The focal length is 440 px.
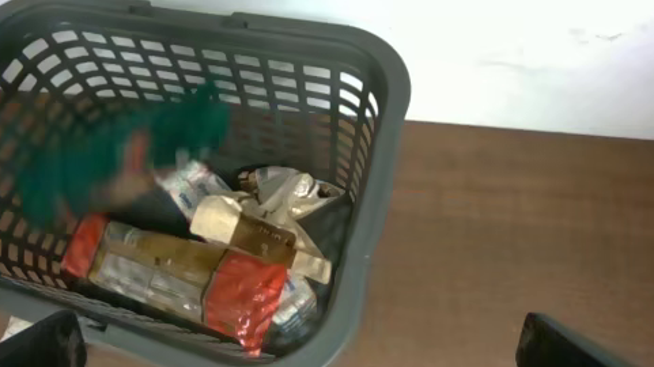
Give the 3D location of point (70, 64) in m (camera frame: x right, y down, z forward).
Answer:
(-0.302, -0.140, 0.496)

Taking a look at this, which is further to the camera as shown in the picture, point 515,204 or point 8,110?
point 515,204

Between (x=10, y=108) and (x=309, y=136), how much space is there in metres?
0.330

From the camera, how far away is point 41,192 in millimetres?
513

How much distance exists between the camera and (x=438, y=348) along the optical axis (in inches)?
20.98

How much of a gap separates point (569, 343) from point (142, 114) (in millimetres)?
583

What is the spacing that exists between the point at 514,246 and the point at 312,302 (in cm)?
28.6

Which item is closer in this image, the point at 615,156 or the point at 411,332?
the point at 411,332

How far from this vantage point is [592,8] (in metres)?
0.466

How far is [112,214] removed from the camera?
1.924 ft

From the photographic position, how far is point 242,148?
0.587 metres

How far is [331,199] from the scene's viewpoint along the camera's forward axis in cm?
56.9

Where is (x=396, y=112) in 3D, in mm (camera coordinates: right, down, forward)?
(55, -57, 354)

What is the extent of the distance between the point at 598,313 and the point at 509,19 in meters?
0.361

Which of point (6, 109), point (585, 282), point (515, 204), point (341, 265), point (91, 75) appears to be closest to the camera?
point (341, 265)

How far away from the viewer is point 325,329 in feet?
0.913

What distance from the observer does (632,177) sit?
62.2cm

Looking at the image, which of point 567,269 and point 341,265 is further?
point 567,269

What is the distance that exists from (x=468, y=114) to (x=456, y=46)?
0.141 meters

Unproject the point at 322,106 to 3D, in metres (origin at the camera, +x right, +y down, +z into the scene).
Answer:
(-0.005, -0.082, 0.470)

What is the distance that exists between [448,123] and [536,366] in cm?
61.4

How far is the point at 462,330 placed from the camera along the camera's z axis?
54.1 cm

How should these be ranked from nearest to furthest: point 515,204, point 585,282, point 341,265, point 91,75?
point 341,265 < point 91,75 < point 585,282 < point 515,204
